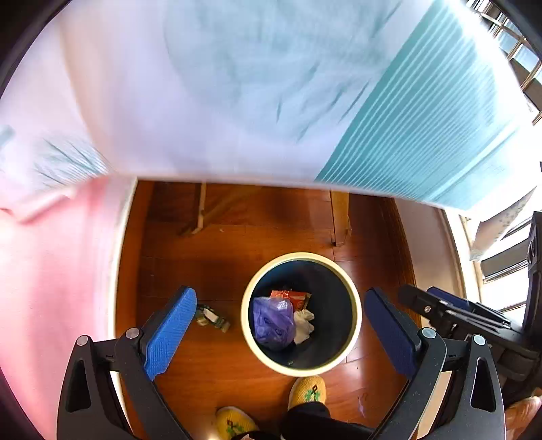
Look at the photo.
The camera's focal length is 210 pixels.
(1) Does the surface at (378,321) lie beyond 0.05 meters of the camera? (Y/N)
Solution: Y
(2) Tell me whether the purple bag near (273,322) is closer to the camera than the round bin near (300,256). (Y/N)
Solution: N
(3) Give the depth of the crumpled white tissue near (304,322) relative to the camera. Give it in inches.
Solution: 20.6 inches, roughly.
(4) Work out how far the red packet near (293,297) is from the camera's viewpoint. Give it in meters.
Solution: 0.530 meters from the camera.
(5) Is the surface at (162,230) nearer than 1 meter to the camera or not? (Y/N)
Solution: Y
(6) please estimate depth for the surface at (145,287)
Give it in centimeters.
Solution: That's 49.9 centimeters.
